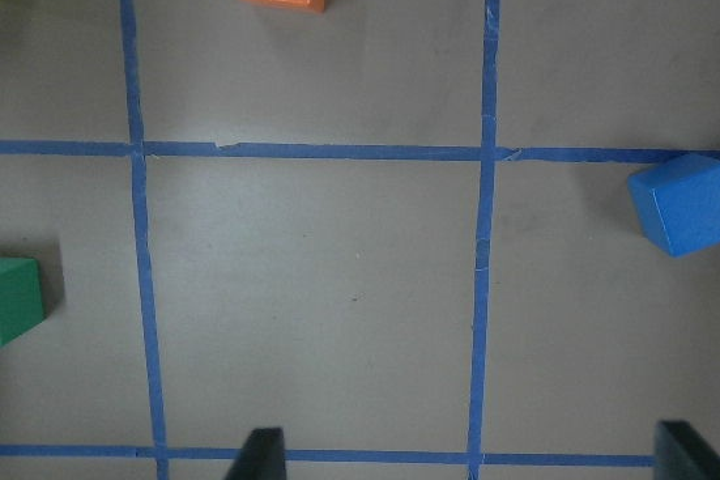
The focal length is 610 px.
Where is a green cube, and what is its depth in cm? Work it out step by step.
Location: (21, 306)
Opposite edges: (22, 259), (22, 334)
Size in pixels = 334 − 259 = 75 px
Physical size ≈ 5.2 cm
Distance from the camera = focal length × physical size / size in pixels = 610 × 5.2 / 75 = 42.3 cm
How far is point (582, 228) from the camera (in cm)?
43.4
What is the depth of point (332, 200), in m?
0.431
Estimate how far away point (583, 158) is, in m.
0.423
